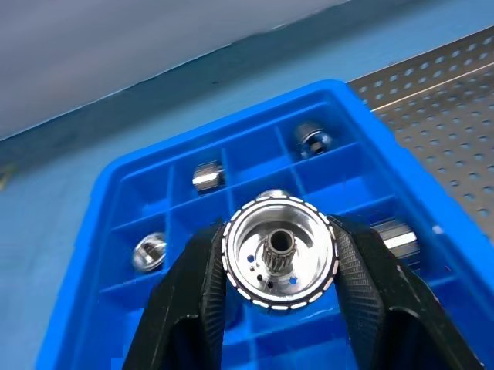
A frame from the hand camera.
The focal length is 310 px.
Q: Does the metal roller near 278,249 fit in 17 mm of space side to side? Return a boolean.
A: false
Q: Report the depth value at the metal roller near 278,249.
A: Roughly 92 mm from the viewpoint.
